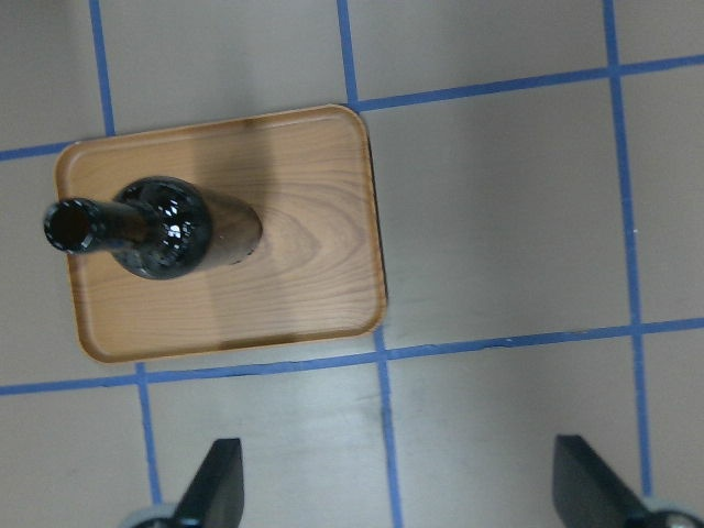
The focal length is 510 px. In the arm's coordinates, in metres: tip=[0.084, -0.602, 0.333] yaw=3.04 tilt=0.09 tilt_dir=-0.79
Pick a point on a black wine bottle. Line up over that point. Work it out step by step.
Black wine bottle: at (167, 230)
Going straight down, the gripper lands at: (393, 309)
Gap right in the picture ≈ -0.142 m
Gap up in the picture ≈ 0.073 m
Picture right, in the arm's axes = (cos(yaw), sin(yaw)) = (cos(3.04), sin(3.04)) = (-0.995, 0.101)
Picture up, in the arm's axes = (-sin(yaw), cos(yaw)) = (-0.101, -0.995)
Move = gap right · picture right + gap up · picture up = -0.142 · (-0.995, 0.101) + 0.073 · (-0.101, -0.995) = (0.134, -0.087) m
New position = tip + move = (0.084, -0.602) + (0.134, -0.087) = (0.218, -0.689) m
Distance to move = √(0.134² + (-0.087)²) = 0.160 m
Already lined up (within 0.02 m)? 0.160 ≥ 0.02, so no
